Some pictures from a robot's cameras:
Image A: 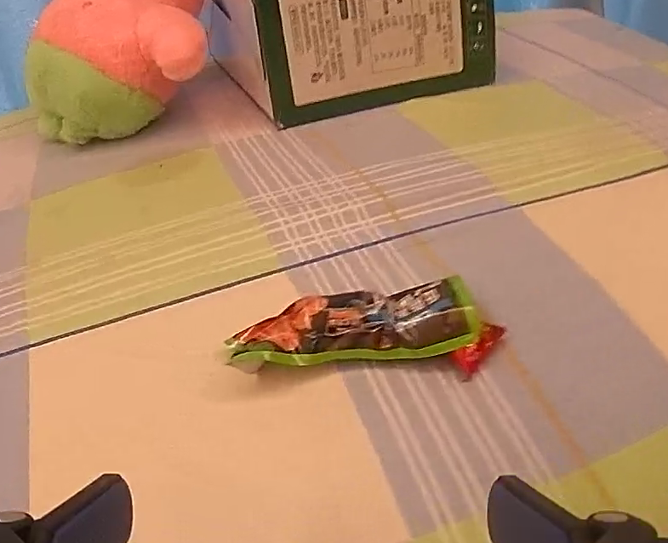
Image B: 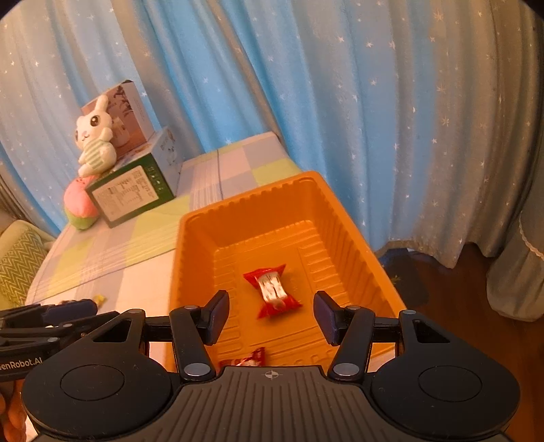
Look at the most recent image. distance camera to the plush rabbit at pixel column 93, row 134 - 450 mm.
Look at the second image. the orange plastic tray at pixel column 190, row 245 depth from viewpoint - 333 mm.
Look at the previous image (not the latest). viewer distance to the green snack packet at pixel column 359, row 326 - 273 mm.
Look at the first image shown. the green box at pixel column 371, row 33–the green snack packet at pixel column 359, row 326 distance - 286 mm.
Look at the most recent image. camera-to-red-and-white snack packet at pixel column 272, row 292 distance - 264 mm.
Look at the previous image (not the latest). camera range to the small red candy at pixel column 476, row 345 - 271 mm.
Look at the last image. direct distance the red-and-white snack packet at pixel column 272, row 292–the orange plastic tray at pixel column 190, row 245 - 138 mm.
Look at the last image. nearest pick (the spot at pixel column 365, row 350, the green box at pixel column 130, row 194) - The spot at pixel column 365, row 350.
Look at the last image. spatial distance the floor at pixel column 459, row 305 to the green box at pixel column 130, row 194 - 1278 mm.
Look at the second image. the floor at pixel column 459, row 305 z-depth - 874 mm.
